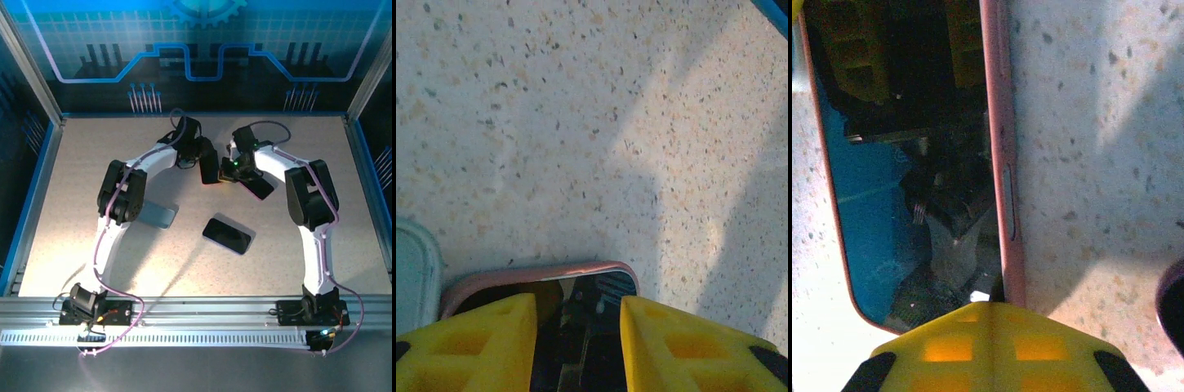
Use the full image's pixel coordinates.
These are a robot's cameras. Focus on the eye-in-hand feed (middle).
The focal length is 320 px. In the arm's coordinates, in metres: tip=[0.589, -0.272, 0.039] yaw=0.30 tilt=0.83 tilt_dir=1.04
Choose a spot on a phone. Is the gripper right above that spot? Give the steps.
Phone: at (585, 317)
Going straight down, the gripper lands at: (551, 302)
Offset right in the image ≈ 0.013 m
Offset up in the image ≈ -0.008 m
Image right, in the arm's axes = (cos(yaw), sin(yaw)) = (cos(0.30), sin(0.30)) = (0.955, 0.296)
Image up, in the arm's axes = (-sin(yaw), cos(yaw)) = (-0.296, 0.955)
Move = offset right × image right + offset up × image up = 0.013 × (0.955, 0.296) + (-0.008) × (-0.296, 0.955) = (0.015, -0.004) m
Goal = tip + move = (0.589, -0.272) + (0.015, -0.004) = (0.604, -0.276) m
Length of the move = √(0.015² + (-0.004)²) = 0.016 m
Lined up (within 0.02 m)? 0.016 < 0.02, so yes
